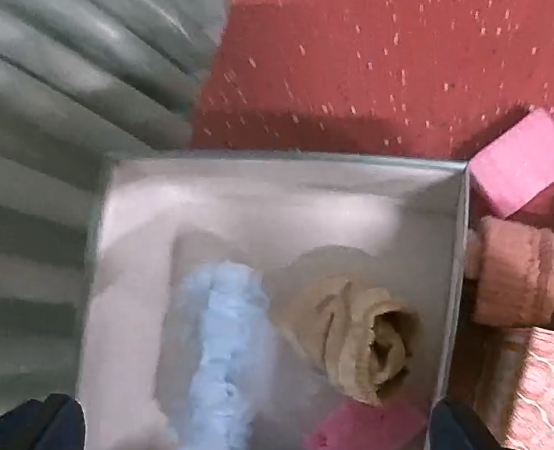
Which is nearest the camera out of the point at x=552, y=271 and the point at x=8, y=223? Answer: point at x=552, y=271
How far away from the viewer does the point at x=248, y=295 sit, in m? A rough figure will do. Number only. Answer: 0.31
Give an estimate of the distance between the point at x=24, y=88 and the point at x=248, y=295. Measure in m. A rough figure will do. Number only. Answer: 0.48
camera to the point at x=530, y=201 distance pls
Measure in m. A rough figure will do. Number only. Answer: 0.27
